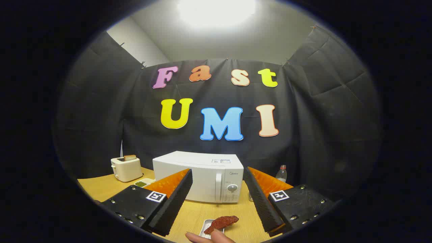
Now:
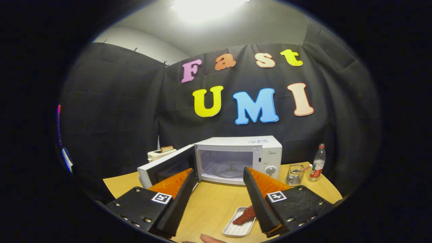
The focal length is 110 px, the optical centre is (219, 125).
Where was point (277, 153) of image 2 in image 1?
[238, 174]
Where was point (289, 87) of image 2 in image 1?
[257, 108]
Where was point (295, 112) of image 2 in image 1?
[260, 133]
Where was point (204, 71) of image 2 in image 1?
[178, 80]
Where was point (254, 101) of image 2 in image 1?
[221, 118]
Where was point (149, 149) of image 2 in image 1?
[112, 155]
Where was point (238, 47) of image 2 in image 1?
[218, 60]
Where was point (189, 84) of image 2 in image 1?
[160, 92]
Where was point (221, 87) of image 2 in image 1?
[191, 100]
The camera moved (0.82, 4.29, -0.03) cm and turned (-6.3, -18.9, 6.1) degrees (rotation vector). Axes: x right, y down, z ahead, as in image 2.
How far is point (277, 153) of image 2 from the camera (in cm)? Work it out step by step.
Same point in image 1: (238, 174)
Lens distortion: too large to triangulate
Estimated depth: about 36.1 cm
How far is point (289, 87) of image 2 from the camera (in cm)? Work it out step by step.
Same point in image 1: (257, 108)
Lens distortion: too large to triangulate
Estimated depth: about 70.3 cm
